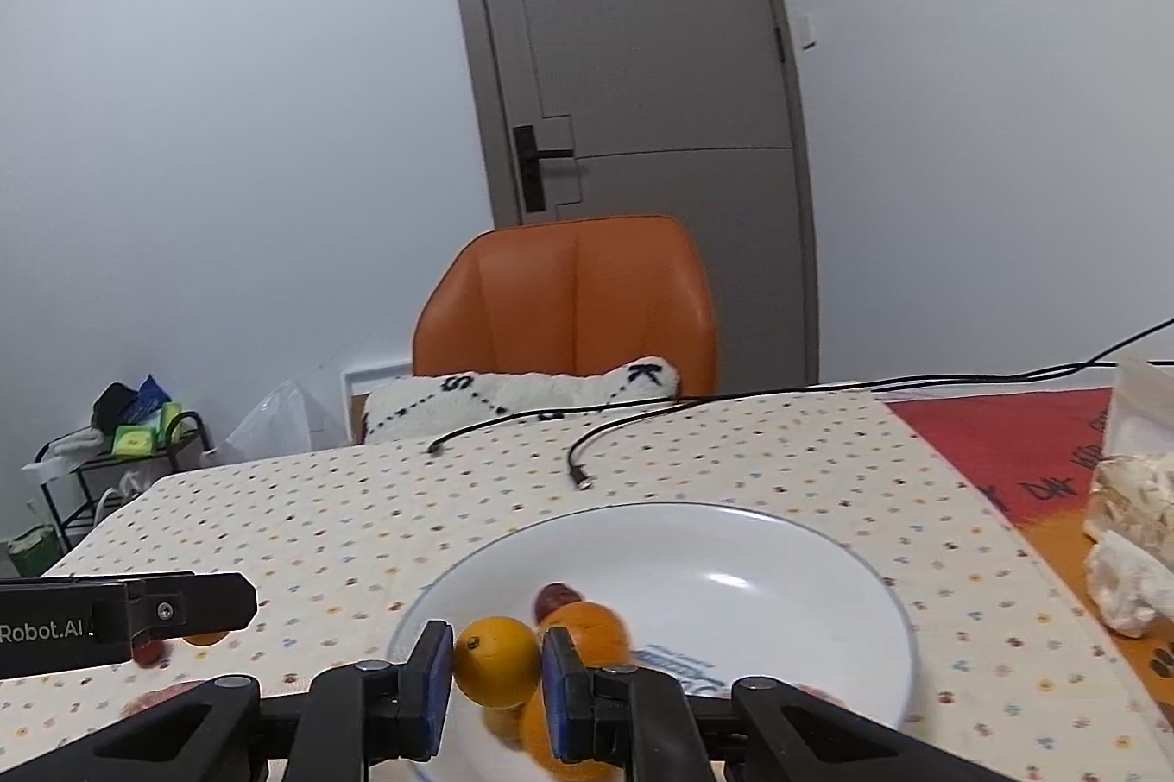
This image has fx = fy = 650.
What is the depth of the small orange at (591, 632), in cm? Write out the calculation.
True span ≈ 3.5 cm
Endpoints: (555, 610), (628, 656)
Span in the image = √((628 − 555)² + (656 − 610)²) = 86 px
Depth = focal length × true span / span in the image = 650 × 3.5 / 86 = 26.5 cm
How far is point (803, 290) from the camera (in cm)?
166.6
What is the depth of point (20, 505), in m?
2.141
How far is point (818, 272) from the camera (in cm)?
161.6
